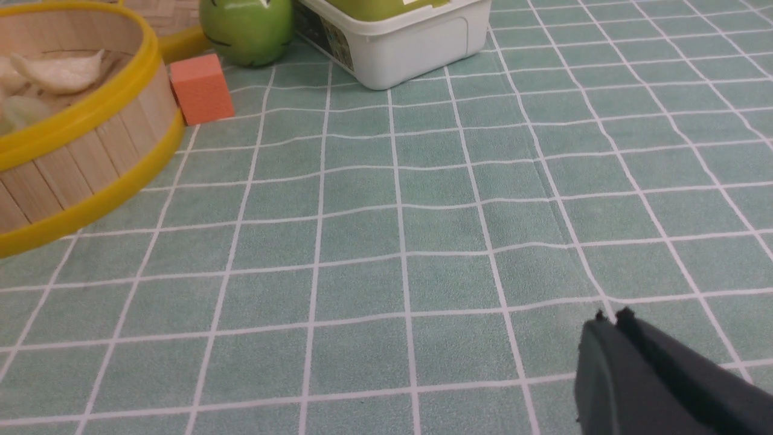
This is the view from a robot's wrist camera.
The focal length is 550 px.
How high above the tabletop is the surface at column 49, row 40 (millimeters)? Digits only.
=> 38
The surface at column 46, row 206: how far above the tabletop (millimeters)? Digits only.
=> 22
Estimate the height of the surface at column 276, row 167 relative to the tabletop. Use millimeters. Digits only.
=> 0
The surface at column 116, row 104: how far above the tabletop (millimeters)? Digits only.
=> 56
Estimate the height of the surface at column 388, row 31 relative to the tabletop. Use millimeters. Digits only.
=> 50
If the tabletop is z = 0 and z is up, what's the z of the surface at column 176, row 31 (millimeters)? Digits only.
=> 17
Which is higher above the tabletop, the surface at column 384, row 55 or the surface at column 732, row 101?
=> surface at column 384, row 55
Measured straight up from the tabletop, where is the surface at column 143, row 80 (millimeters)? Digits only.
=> 56
